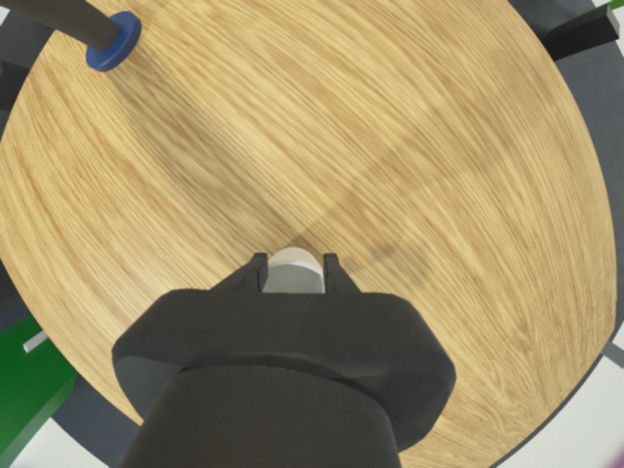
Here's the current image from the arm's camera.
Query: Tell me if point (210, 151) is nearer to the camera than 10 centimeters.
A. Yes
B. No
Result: B
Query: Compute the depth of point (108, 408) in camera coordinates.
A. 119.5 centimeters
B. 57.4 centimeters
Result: A
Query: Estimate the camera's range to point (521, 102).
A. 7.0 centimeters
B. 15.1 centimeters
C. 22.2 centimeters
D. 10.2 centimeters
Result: C
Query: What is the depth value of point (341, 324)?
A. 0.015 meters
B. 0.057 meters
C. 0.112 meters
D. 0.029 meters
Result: B
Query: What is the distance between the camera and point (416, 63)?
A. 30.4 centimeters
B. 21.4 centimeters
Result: B
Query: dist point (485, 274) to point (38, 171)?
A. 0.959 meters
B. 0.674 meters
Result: B
